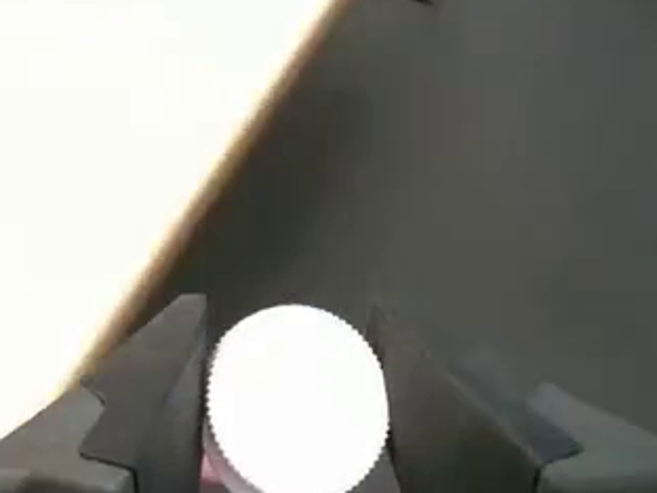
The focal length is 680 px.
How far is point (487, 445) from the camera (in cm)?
7.0
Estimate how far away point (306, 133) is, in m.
0.42
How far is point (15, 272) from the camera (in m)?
0.23
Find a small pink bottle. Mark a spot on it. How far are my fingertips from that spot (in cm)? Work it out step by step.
Where the fingertips would meet: at (300, 323), depth ≈ 11.0 cm
Small pink bottle: at (293, 405), depth ≈ 8.2 cm
Ahead = object depth - fingertip depth = 8.2 - 11.0 = -2.8 cm
Right of the fingertips ≈ -0.3 cm
Down from the fingertips ≈ 0.5 cm
Straight-line distance = √(ahead² + right² + down²) = √((-2.8)² + (-0.3)² + 0.5²) = 2.9 cm
